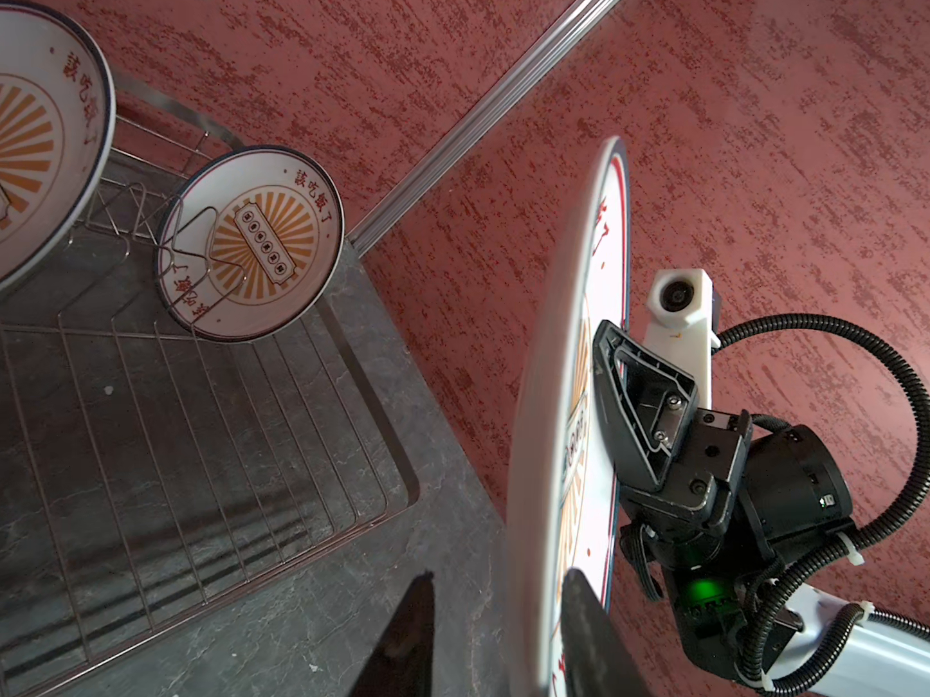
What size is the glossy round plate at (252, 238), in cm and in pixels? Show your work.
Real size ~ 17.7 cm
Edges: (209, 338), (290, 150)
Size in the image = sqrt((290 - 209)**2 + (338 - 150)**2) = 205 px
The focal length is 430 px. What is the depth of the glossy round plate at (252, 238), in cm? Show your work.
Distance = focal length * real size / size in the image = 430 * 17.7 / 205 = 37.1 cm
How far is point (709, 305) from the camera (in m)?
0.270
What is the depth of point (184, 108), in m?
0.399
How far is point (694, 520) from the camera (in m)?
0.206
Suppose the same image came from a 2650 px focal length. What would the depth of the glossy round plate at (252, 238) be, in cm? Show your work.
Distance = focal length * real size / size in the image = 2650 * 17.7 / 205 = 228.8 cm
